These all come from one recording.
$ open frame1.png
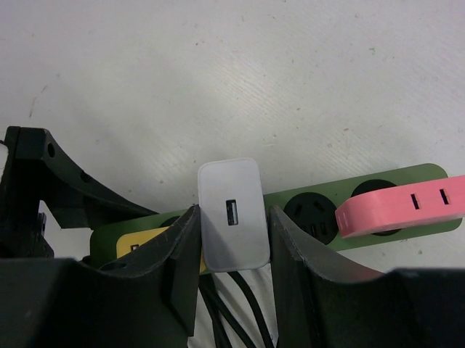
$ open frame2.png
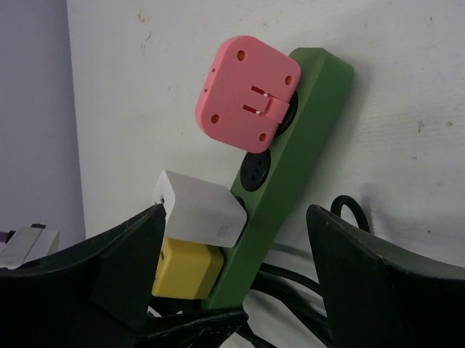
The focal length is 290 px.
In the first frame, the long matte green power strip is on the left.
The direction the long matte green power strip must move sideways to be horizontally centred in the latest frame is left.
